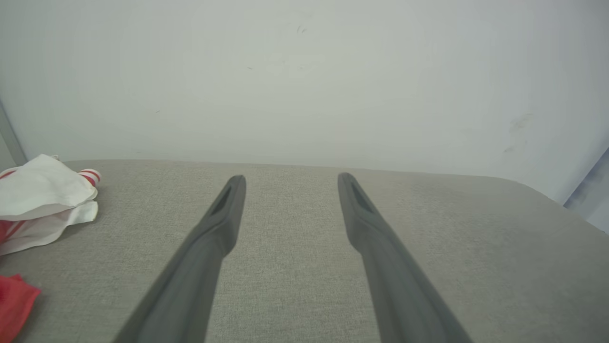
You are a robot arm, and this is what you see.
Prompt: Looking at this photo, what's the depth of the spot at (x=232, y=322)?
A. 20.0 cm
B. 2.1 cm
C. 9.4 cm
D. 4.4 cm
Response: A

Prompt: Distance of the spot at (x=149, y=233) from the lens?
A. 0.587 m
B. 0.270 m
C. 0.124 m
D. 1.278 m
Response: B

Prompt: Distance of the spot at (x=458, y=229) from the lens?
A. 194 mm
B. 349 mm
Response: B

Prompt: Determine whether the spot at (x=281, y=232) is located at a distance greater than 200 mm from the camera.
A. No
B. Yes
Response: B

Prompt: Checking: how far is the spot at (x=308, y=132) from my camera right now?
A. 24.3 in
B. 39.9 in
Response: A

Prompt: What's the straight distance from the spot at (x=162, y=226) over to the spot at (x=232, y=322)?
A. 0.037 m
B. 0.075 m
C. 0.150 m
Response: C

